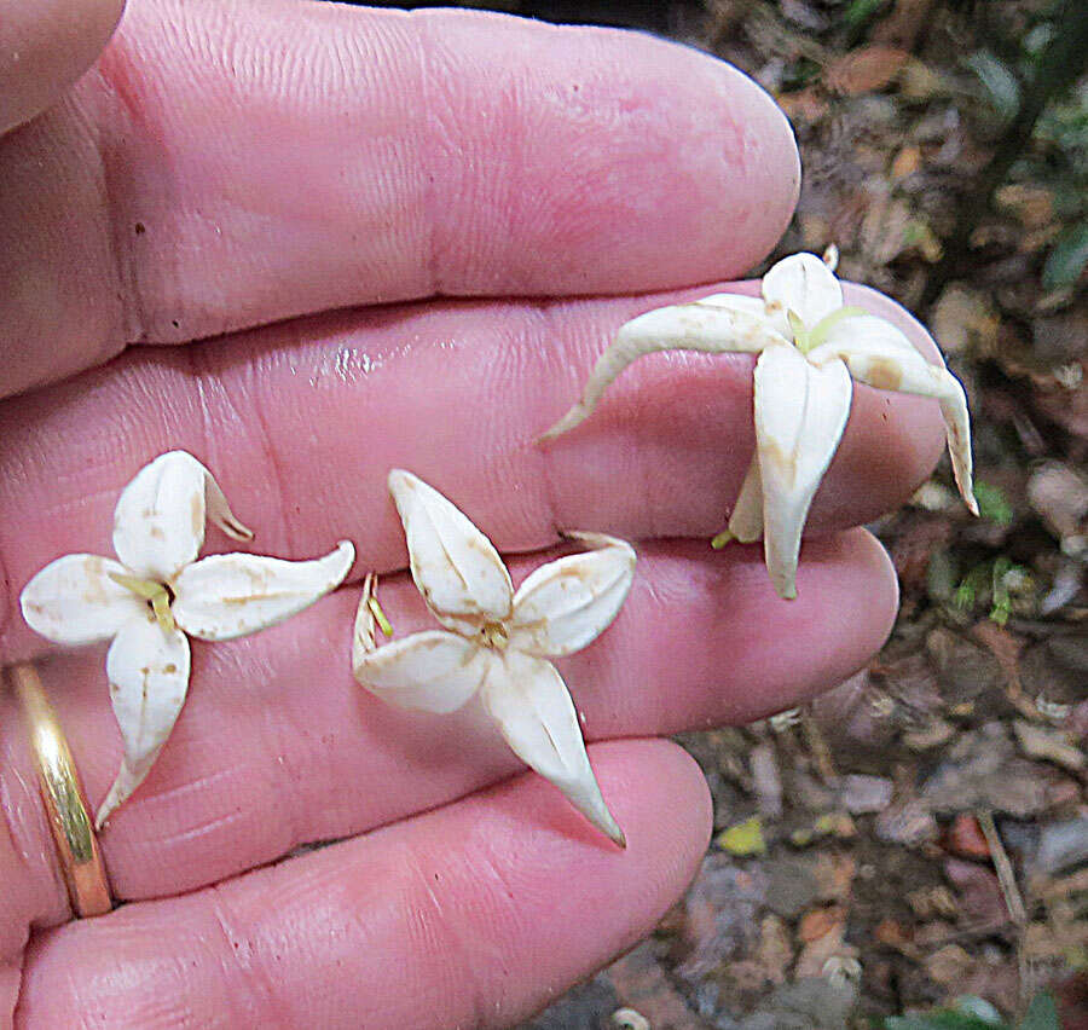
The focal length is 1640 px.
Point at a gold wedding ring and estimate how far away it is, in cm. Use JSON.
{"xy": [63, 798], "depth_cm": 13.3}
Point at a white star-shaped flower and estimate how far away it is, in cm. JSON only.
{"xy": [790, 388], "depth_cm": 11.8}
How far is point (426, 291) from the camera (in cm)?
13.6
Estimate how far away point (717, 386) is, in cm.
13.4
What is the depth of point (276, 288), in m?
0.132
